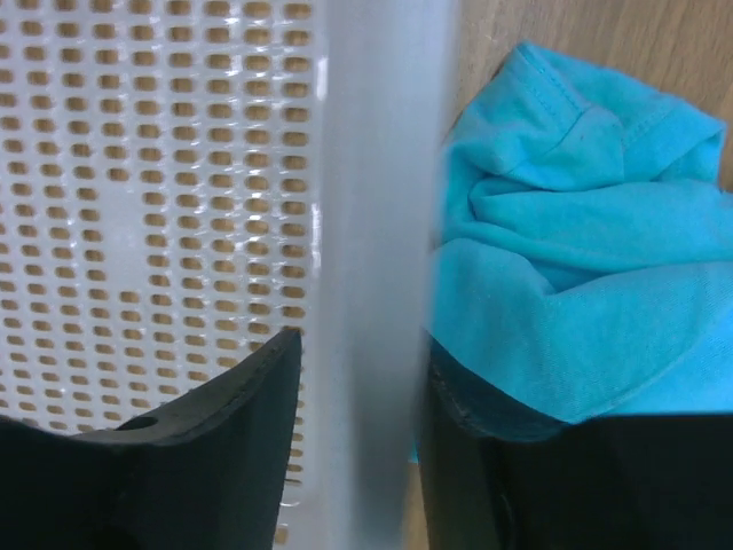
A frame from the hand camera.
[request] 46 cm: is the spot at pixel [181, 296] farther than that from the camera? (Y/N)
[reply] N.
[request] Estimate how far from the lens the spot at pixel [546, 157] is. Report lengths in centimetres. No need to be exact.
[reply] 16
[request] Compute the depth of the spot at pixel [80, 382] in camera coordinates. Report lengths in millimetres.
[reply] 223
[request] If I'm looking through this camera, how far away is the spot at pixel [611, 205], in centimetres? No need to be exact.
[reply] 16
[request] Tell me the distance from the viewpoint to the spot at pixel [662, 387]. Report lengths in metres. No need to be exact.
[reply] 0.13
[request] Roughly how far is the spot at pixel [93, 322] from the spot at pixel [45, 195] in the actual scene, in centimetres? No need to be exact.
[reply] 6
